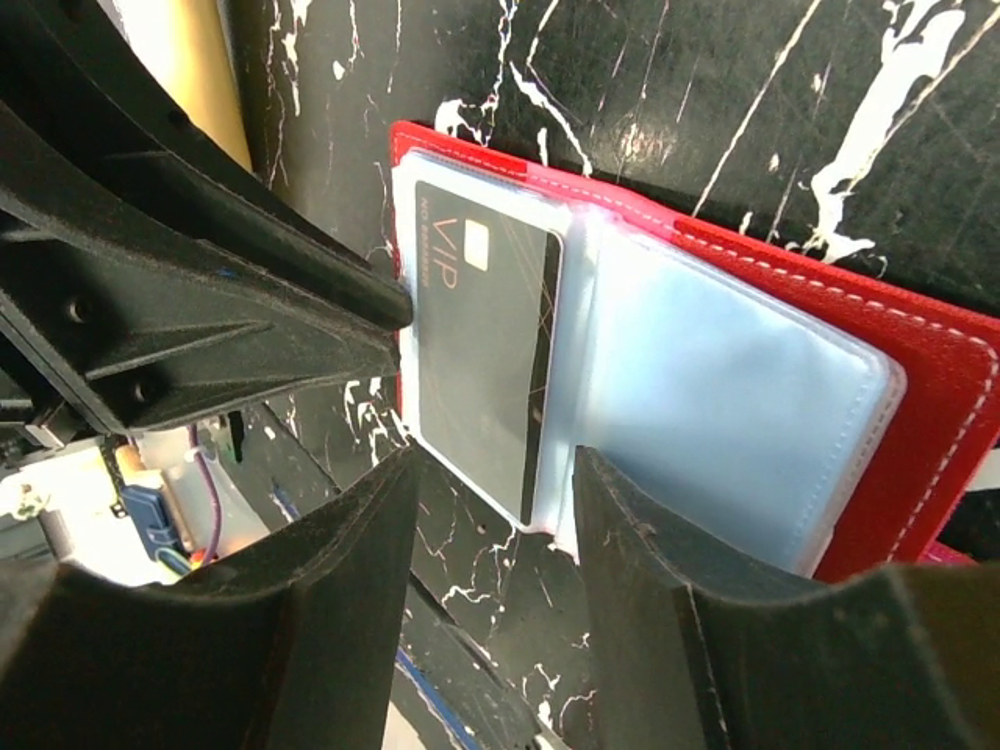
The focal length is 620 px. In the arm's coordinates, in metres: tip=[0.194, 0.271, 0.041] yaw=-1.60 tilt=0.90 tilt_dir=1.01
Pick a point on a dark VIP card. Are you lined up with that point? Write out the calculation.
Dark VIP card: pixel (488, 266)
Where the gripper would land if it went straight down: (537, 440)
Gap right in the image ≈ -0.017 m
Gap up in the image ≈ 0.043 m
Image right, in the arm's axes = (cos(yaw), sin(yaw)) = (cos(-1.60), sin(-1.60)) = (-0.029, -1.000)
Image up, in the arm's axes = (-sin(yaw), cos(yaw)) = (1.000, -0.029)
Move = gap right * image right + gap up * image up = -0.017 * (-0.029, -1.000) + 0.043 * (1.000, -0.029) = (0.043, 0.016) m
New position = tip + move = (0.194, 0.271) + (0.043, 0.016) = (0.237, 0.287) m
Distance to move = sqrt(0.043^2 + 0.016^2) = 0.046 m
Lined up (within 0.02 m)? 0.046 >= 0.02, so no
